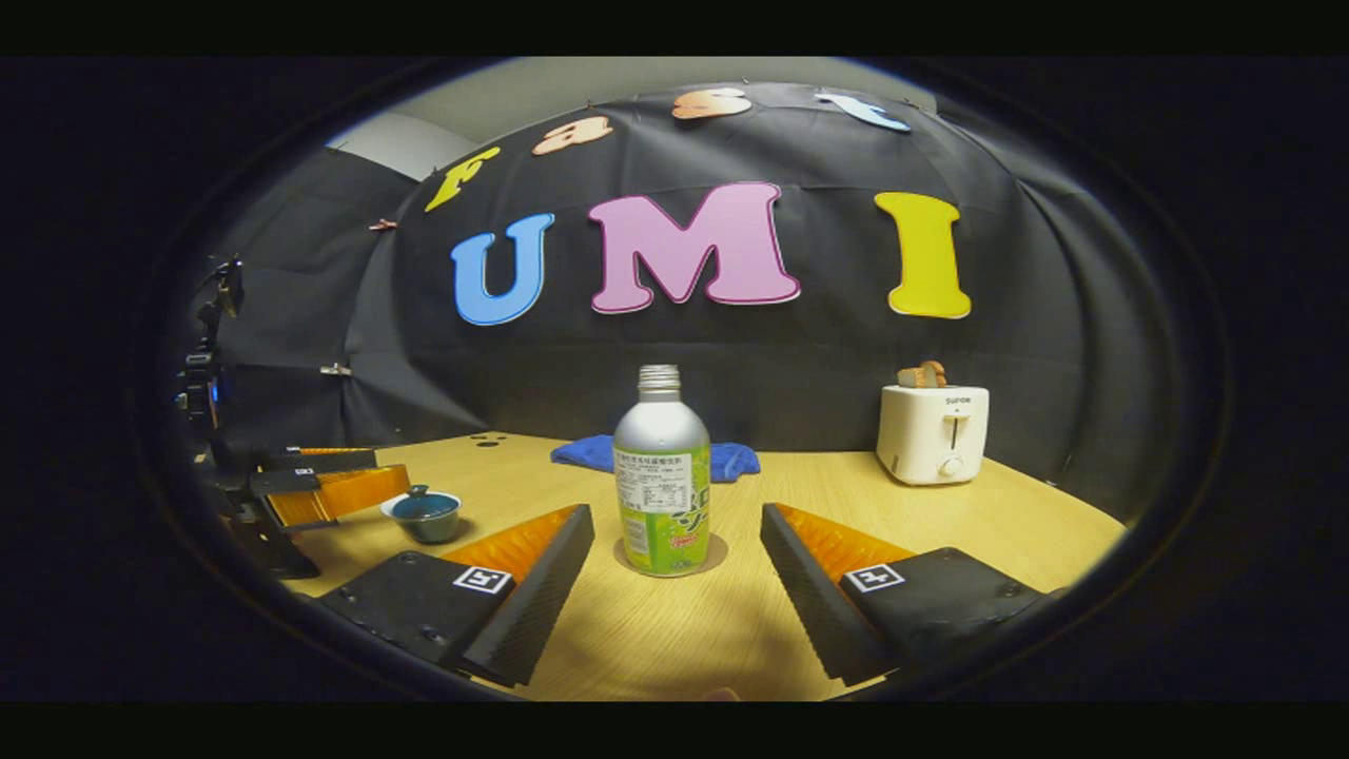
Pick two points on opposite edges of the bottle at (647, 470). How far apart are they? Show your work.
True span ~ 6.9 cm
Endpoints: (614, 470), (709, 470)
Span in the image = 709 - 614 = 95 px
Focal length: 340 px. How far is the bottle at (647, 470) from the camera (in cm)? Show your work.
Distance = focal length * true span / span in the image = 340 * 6.9 / 95 = 24.7 cm
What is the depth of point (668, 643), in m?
0.157
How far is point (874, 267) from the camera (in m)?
0.491
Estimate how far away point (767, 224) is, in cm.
51.8
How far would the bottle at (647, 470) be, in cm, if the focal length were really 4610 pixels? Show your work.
Distance = focal length * true span / span in the image = 4610 * 6.9 / 95 = 334.8 cm
